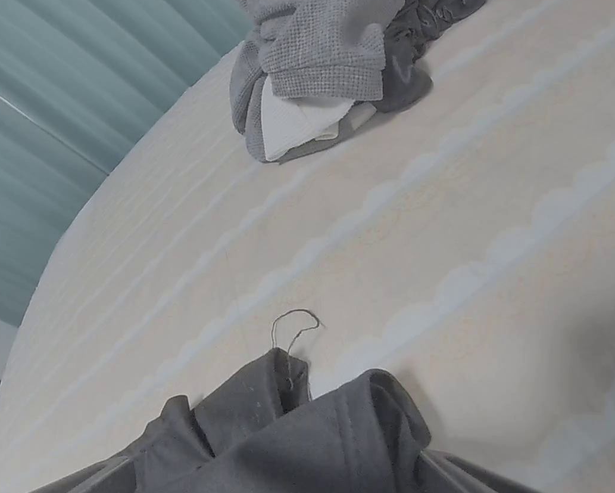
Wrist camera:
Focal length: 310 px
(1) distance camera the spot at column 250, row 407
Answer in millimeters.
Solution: ~133 mm
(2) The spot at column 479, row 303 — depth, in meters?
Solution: ~0.122 m
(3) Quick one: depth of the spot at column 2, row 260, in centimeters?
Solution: ~140.6 cm
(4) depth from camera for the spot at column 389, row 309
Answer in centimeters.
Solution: ~14.3 cm
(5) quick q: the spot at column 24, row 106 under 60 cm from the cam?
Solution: no
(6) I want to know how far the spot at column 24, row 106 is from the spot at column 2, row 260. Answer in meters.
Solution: ~1.038 m
